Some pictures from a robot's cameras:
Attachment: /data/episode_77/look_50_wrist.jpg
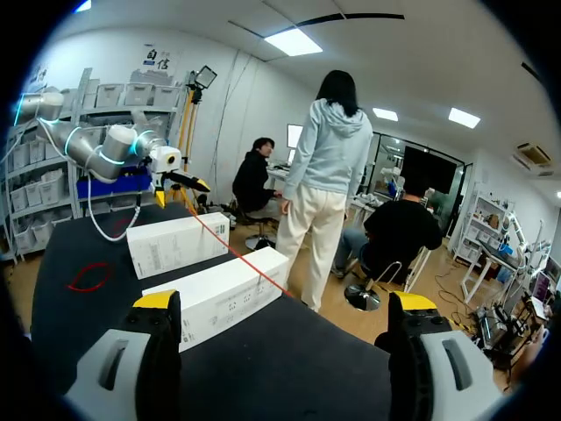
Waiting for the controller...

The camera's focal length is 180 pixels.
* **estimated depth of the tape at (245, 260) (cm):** 32
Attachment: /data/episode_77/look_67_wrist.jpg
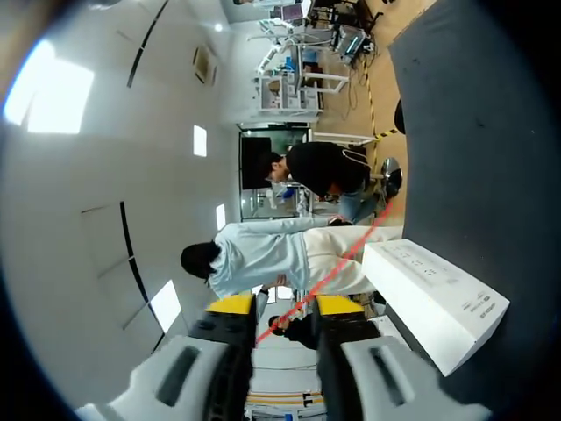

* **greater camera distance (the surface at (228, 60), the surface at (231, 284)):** surface at (228, 60)
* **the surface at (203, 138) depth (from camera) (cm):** 334
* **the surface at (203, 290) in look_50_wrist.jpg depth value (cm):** 24
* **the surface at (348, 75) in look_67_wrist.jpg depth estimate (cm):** 205
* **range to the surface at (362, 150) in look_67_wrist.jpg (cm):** 198
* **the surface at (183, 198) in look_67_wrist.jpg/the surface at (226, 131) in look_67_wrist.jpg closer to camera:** surface at (183, 198) in look_67_wrist.jpg
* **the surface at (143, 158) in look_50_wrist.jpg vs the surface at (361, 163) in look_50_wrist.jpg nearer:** surface at (143, 158) in look_50_wrist.jpg
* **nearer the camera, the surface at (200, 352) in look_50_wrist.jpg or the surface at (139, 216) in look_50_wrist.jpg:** surface at (200, 352) in look_50_wrist.jpg
